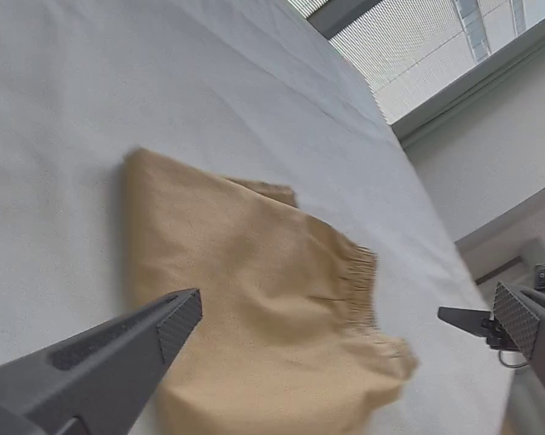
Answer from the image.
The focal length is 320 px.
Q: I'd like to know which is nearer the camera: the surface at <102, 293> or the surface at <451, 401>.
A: surface at <102, 293>
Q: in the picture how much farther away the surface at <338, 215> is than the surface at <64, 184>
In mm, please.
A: 273
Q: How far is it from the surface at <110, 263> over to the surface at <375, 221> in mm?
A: 470
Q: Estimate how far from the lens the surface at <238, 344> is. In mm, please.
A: 230
